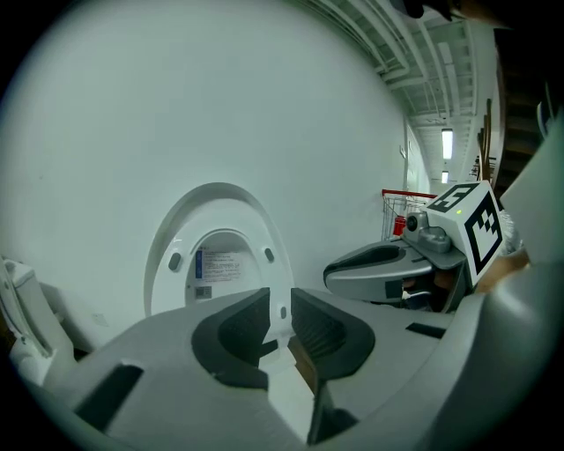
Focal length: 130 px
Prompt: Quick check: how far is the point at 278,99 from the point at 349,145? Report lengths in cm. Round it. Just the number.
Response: 47

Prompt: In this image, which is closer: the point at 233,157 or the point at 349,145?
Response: point at 233,157

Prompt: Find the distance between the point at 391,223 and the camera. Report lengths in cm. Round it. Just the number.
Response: 102

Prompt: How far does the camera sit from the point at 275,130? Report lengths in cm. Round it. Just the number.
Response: 44

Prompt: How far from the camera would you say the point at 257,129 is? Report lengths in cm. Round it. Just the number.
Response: 41

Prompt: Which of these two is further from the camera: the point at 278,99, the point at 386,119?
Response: point at 386,119

